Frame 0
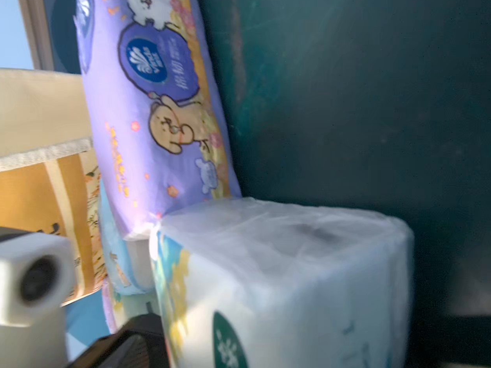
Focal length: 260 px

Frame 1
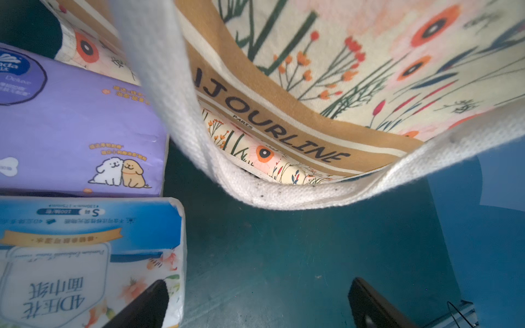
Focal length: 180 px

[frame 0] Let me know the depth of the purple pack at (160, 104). Close to 0.123 m.
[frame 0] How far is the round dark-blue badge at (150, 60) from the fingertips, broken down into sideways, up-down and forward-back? Move the gripper 0.055 m left, 0.091 m up and 0.079 m forward.
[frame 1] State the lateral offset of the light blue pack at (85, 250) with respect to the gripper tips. About 0.108 m left.
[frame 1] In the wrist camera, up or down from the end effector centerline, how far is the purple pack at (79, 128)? Target offset 0.053 m up.
